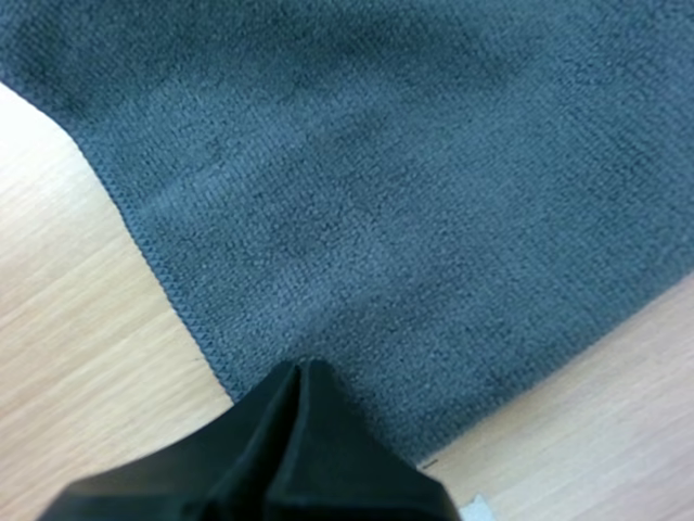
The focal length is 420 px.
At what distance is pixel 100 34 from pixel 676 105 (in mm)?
158

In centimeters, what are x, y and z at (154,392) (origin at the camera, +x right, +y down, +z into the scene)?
(-6.5, 4.2, 13.7)

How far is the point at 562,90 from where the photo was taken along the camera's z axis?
114mm

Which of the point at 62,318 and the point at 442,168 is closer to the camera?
the point at 442,168

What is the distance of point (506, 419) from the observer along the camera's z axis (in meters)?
0.12

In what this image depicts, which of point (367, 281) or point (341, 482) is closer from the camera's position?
point (341, 482)

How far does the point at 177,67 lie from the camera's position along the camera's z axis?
0.404ft

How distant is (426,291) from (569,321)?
0.04m

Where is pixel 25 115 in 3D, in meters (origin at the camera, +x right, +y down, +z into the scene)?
(-0.121, -0.055, 0.154)

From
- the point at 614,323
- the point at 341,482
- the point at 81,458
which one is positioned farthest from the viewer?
the point at 81,458

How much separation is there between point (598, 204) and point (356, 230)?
64 millimetres

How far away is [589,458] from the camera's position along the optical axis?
0.12 m

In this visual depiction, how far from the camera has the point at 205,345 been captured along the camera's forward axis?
118 mm

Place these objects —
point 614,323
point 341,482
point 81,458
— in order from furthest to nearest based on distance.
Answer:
point 81,458
point 614,323
point 341,482

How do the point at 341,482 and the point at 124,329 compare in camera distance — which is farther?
the point at 124,329

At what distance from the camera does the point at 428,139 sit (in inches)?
4.61

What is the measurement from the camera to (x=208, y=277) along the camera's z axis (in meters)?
0.12

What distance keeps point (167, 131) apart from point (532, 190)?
107 mm

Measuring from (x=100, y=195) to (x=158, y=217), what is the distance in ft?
0.14

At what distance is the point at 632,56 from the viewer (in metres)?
0.11

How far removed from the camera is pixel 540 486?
4.68 inches

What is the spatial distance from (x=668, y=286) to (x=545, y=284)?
0.03 meters

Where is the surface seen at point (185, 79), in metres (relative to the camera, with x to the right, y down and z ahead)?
(-0.049, -0.055, 0.124)
